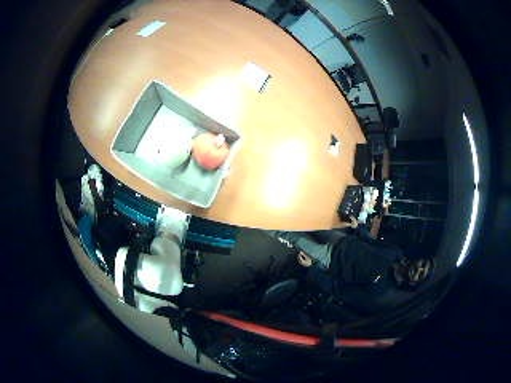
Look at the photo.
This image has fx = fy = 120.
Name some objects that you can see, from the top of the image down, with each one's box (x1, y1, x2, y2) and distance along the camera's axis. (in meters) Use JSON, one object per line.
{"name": "white paper card", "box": [241, 62, 270, 93], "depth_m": 0.537}
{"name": "office chair", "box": [332, 64, 367, 94], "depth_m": 2.018}
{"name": "red apple", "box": [192, 132, 230, 171], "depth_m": 0.349}
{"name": "white paper card", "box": [327, 140, 340, 156], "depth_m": 0.928}
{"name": "black box", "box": [353, 144, 372, 184], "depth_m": 1.120}
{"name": "black box", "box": [337, 185, 364, 222], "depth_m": 1.024}

